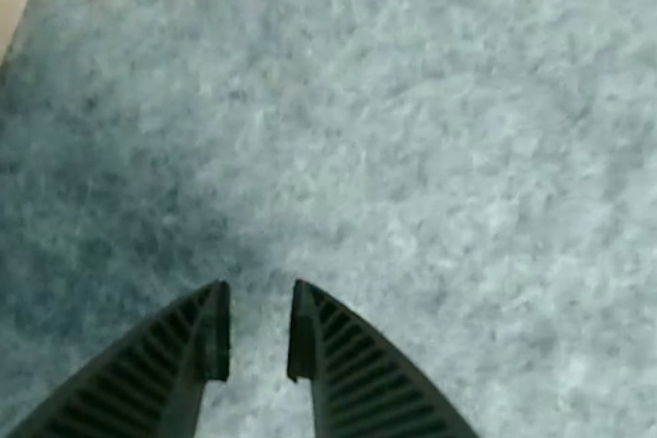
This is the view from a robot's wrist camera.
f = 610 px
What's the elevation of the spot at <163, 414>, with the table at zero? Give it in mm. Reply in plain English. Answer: Its height is 46 mm.
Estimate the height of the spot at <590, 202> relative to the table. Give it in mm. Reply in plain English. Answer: It's 0 mm up.
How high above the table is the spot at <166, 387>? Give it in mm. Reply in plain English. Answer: It's 40 mm up.
